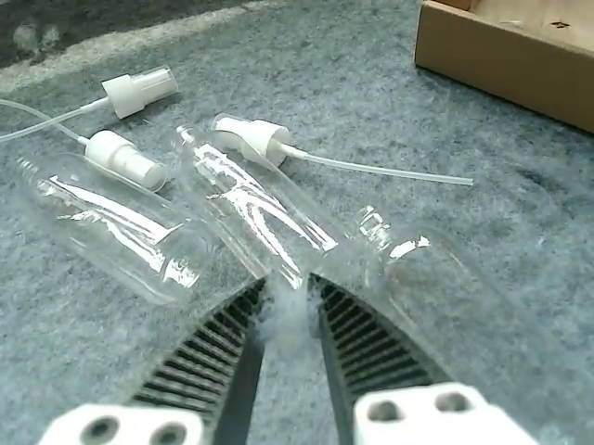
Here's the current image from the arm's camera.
The depth gap between the spot at (3, 393) and the farther spot at (41, 21) is 15.2 centimetres.
The depth gap between the spot at (18, 359) and the farther spot at (86, 104) is 8.7 centimetres.
Looking through the camera, the spot at (214, 184) is about 22.2 centimetres away.
The 3D distance between the spot at (3, 393) and the spot at (18, 359) comes to 1.5 centimetres.
